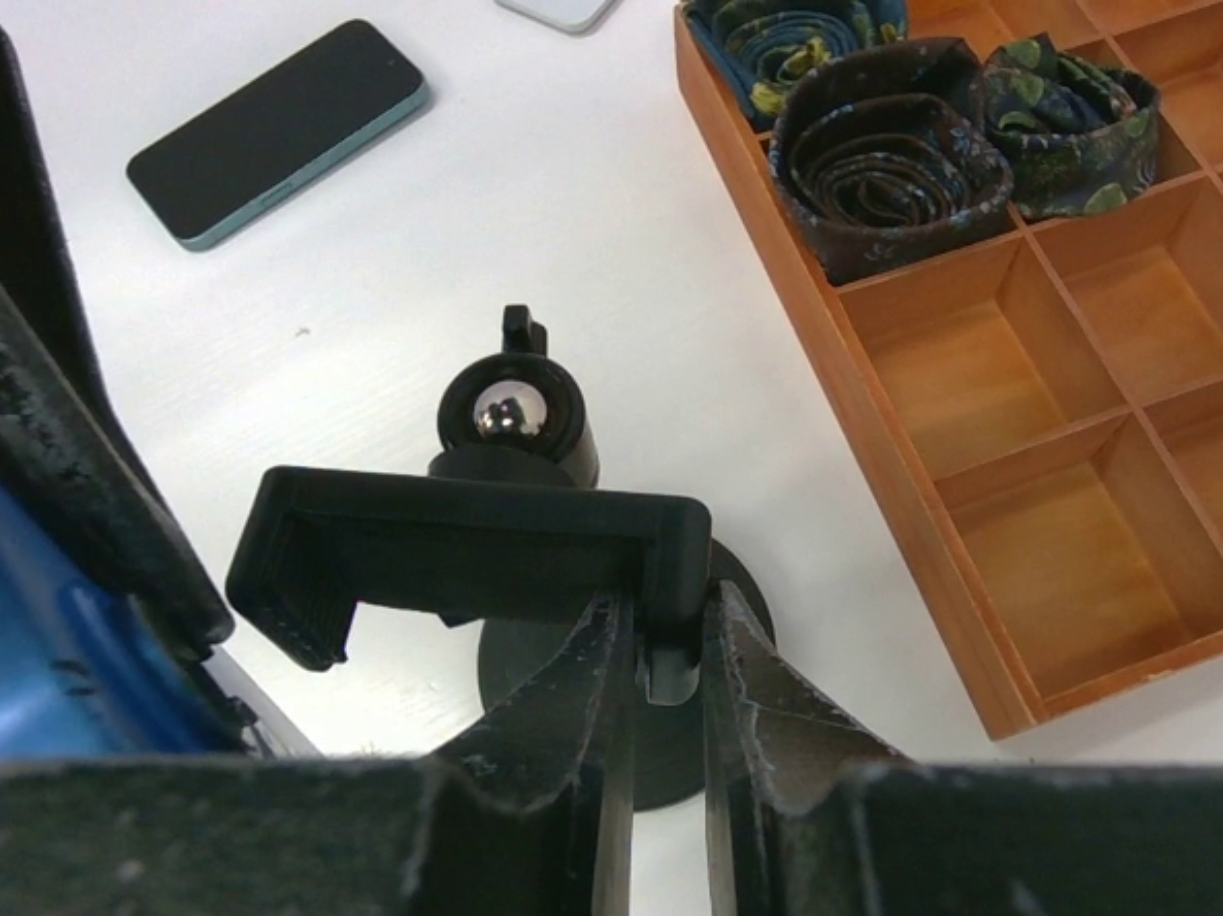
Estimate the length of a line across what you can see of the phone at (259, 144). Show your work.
Actual span: about 14.5 cm
Endpoints: (155, 212), (402, 54)
Span in pixels = sqrt((402 - 155)^2 + (212 - 54)^2) = 293 px
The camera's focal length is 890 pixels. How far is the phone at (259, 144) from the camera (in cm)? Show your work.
Depth = focal length * actual span / span in pixels = 890 * 14.5 / 293 = 44.0 cm
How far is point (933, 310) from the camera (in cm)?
38.2
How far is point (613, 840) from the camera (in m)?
0.091
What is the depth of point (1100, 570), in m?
0.346
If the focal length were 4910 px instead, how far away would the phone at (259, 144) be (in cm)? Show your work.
Depth = focal length * actual span / span in pixels = 4910 * 14.5 / 293 = 243.0 cm
